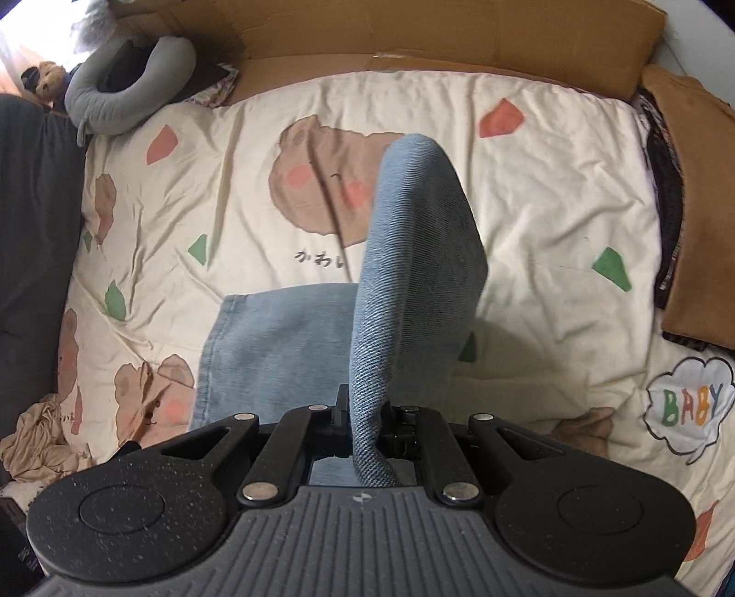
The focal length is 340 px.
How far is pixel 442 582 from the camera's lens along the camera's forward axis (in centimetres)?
3.6

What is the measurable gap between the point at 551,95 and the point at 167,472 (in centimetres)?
54.7

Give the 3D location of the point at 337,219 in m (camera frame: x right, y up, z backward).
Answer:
(-0.036, 0.112, -0.399)

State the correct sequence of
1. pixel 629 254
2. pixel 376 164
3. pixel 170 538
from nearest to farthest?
pixel 170 538 → pixel 629 254 → pixel 376 164

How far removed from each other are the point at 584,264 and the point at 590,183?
0.362 ft

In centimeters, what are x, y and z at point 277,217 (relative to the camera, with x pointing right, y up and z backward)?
(-11.7, 12.4, -42.2)

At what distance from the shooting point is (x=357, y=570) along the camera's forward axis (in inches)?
1.54

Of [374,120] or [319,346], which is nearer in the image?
[319,346]

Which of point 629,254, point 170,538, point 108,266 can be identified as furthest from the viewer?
point 108,266

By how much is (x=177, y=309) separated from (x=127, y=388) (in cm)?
16.4

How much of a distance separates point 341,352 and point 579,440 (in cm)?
26.9

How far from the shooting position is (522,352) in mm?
323

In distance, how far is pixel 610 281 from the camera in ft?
1.00

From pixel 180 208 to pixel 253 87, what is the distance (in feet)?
0.93

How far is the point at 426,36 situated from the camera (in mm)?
404

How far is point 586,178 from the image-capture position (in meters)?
0.33

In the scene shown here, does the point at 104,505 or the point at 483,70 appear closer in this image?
the point at 104,505

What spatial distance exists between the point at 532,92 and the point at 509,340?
35.5 centimetres

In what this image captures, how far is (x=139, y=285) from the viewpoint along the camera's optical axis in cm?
46.5

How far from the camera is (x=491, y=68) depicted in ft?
1.34

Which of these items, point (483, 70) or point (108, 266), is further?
point (108, 266)

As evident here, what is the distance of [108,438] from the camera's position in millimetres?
427

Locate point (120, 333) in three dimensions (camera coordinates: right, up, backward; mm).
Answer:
(-405, -32, -451)
